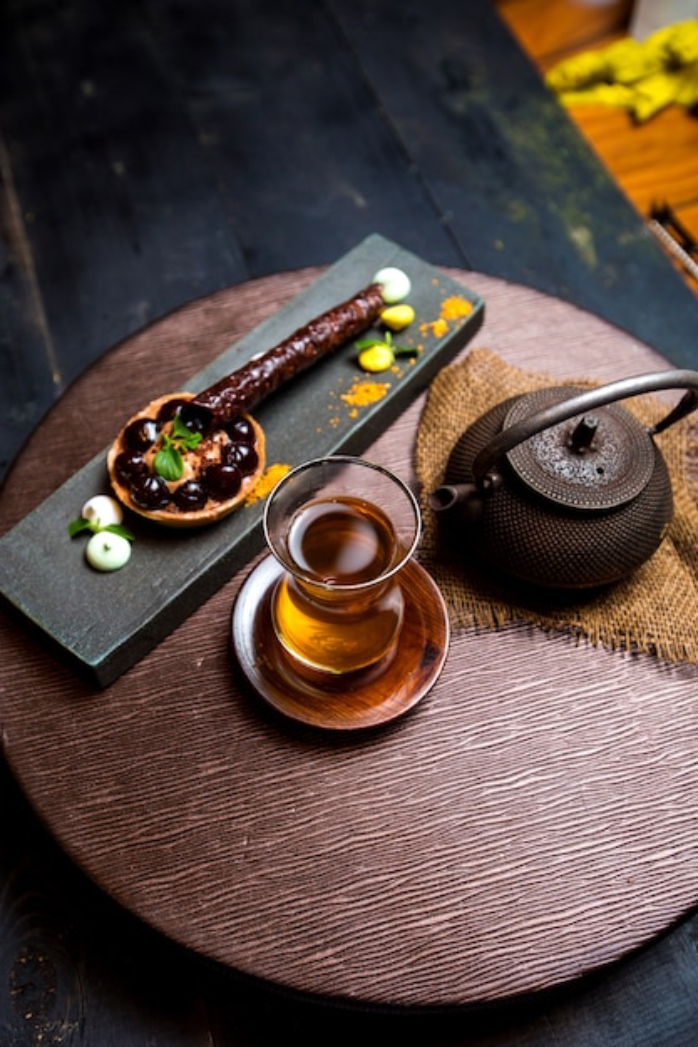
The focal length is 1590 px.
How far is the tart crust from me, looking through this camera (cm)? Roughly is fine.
The tart crust sits about 77 centimetres away.
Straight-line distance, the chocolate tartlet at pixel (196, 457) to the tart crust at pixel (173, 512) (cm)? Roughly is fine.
~3 centimetres
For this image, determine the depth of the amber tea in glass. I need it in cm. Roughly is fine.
Somewhere near 74 centimetres.
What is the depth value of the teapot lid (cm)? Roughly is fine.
About 74 centimetres from the camera.
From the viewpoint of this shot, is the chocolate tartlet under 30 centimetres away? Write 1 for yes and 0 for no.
0
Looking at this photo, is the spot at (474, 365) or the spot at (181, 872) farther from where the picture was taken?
The spot at (474, 365) sits farther back.
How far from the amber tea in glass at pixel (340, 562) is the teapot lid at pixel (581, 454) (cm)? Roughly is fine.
My estimate is 12 centimetres.
